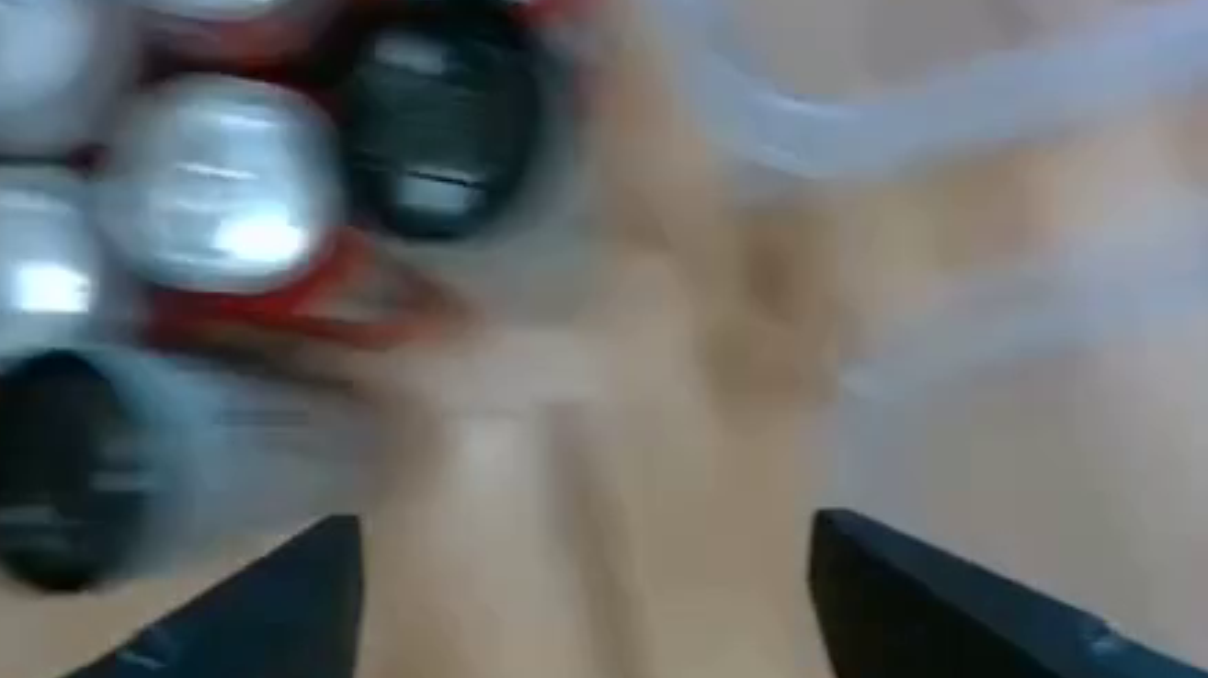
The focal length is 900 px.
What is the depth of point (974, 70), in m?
0.32
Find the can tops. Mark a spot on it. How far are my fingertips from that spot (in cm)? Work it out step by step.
Where the fingertips would meet: at (617, 567), depth ~ 10.9 cm
Can tops: at (213, 180), depth ~ 22.6 cm
Forward = object depth - fingertip depth = 22.6 - 10.9 = 11.7 cm
Right of the fingertips ~ -9.0 cm
Down from the fingertips ~ -7.8 cm
Distance = sqrt(forward**2 + right**2 + down**2) = sqrt(11.7**2 + (-9.0)**2 + (-7.8)**2) = 16.7 cm
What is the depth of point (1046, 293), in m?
0.32
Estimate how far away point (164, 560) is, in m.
0.20
